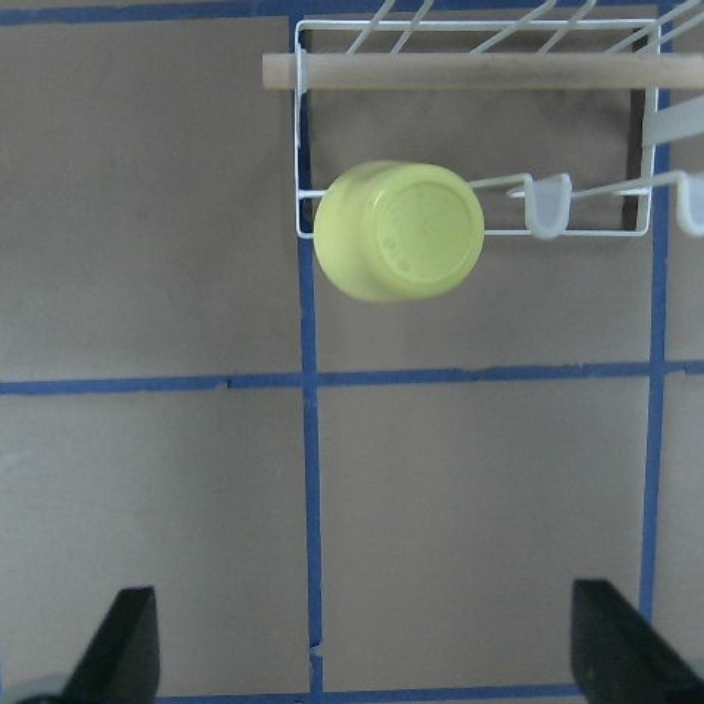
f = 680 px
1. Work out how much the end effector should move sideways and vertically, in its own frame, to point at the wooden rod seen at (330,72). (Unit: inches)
Shift 0.2 in to the left and 6.1 in up.
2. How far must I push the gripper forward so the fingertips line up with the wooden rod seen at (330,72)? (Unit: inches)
Close to 5.0 in.
